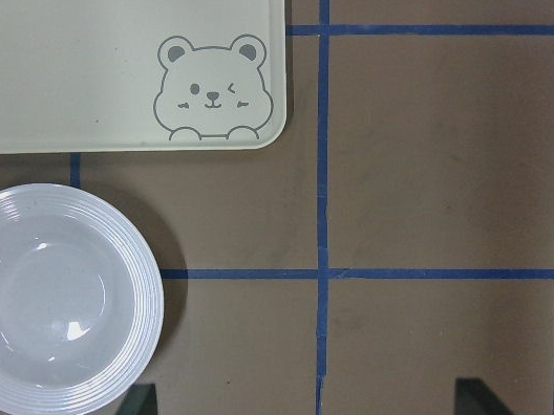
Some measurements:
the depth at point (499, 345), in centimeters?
Roughly 48.7 centimeters.

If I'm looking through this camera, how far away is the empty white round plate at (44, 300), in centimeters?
Roughly 47.7 centimeters.

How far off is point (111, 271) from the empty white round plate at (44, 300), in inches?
Roughly 3.0 inches.

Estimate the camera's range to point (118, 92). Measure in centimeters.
Roughly 47.4 centimeters.

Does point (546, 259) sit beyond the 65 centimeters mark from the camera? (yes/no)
No.

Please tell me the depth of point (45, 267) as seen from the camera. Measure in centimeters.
Roughly 47.6 centimeters.

